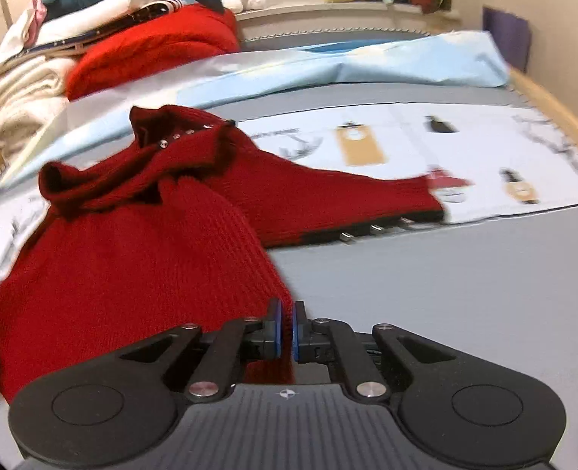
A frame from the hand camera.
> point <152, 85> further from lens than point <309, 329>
yes
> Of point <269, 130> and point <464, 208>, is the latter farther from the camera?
no
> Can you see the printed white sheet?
yes
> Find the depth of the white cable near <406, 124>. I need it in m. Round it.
I don't see the white cable anywhere in the frame.
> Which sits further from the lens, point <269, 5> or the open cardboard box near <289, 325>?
No open cardboard box in view, so I can't say.
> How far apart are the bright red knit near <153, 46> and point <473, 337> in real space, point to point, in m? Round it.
approx. 0.90m
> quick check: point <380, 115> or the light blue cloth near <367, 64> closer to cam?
point <380, 115>
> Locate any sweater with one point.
<120, 250>
